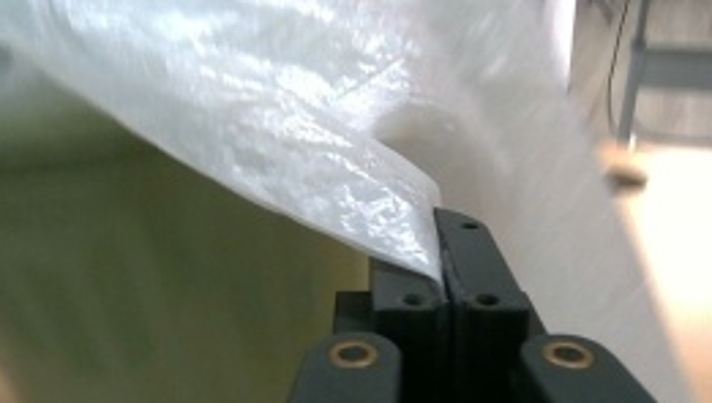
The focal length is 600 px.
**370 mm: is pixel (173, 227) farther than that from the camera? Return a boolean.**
false

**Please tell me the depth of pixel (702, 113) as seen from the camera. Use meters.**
approximately 2.259 m

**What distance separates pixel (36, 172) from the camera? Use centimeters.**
approximately 16.6 cm

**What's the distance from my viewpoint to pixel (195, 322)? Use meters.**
approximately 0.204 m

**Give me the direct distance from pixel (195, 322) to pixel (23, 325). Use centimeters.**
approximately 5.5 cm

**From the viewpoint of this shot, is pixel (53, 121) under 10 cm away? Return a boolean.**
false

